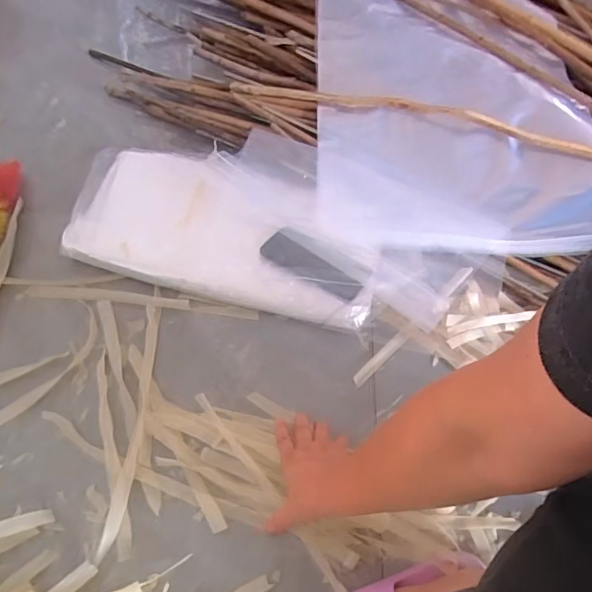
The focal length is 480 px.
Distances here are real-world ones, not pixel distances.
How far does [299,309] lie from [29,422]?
0.375 metres

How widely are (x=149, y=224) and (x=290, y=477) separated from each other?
444 mm

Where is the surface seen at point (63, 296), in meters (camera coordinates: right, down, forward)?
(-0.332, 0.005, 0.727)

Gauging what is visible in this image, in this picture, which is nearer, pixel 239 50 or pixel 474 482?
pixel 474 482

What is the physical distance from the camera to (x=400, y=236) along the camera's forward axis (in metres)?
0.755

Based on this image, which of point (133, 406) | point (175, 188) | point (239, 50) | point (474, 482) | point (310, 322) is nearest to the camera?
point (474, 482)

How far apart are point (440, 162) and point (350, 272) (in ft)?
0.869

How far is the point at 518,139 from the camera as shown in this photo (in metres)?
0.741

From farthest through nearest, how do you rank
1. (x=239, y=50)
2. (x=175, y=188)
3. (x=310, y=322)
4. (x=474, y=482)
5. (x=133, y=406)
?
(x=239, y=50) → (x=175, y=188) → (x=310, y=322) → (x=133, y=406) → (x=474, y=482)

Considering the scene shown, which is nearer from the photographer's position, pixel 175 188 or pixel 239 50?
pixel 175 188

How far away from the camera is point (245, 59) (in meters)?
1.040

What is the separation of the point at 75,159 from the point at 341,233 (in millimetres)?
485

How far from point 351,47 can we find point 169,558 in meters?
0.847

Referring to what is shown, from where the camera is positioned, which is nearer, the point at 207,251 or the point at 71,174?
the point at 207,251

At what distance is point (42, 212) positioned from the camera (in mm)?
803

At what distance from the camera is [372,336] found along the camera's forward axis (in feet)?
2.294

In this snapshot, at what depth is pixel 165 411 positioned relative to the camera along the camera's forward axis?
0.627 metres

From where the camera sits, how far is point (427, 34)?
862 mm

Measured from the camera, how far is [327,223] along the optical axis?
76.2 centimetres

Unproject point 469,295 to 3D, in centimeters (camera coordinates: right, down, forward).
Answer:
(27.1, 0.0, 72.2)

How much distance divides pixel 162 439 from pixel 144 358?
122mm

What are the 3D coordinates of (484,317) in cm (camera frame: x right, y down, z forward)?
(28.7, 3.4, 70.0)

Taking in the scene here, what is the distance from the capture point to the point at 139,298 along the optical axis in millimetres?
722
